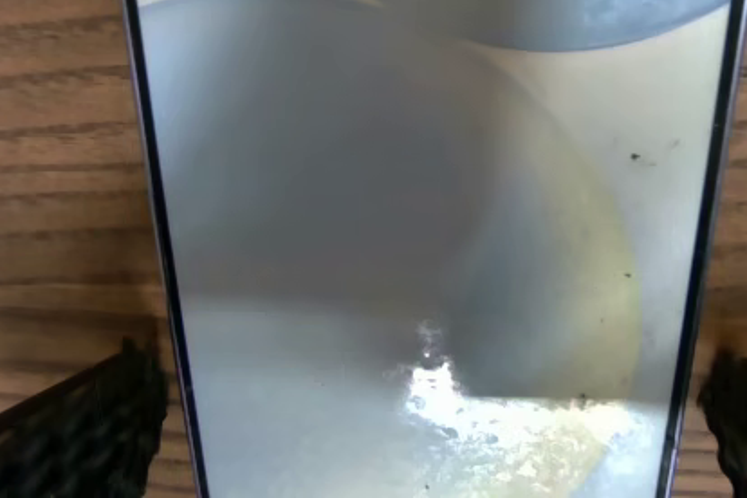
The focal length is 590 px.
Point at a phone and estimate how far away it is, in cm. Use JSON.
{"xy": [437, 29], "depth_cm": 8.0}
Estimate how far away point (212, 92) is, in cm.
8.2
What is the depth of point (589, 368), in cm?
9.4
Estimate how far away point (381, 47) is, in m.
0.081
